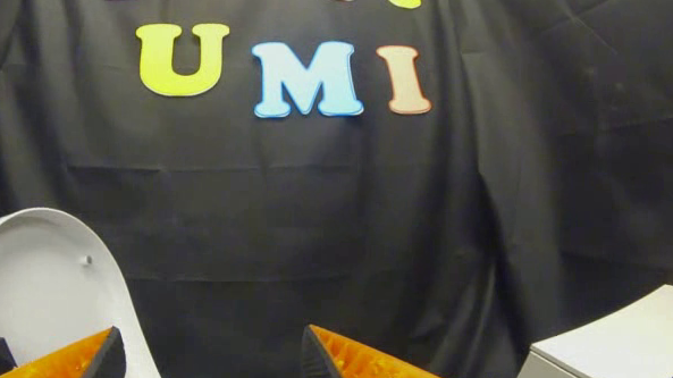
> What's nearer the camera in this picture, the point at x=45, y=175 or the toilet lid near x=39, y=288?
The toilet lid near x=39, y=288
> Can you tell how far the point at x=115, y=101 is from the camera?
Roughly 100.0 centimetres
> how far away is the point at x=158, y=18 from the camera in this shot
Roughly 111.5 centimetres
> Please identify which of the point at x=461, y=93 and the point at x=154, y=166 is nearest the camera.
The point at x=154, y=166
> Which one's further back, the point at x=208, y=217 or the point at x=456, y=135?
The point at x=456, y=135
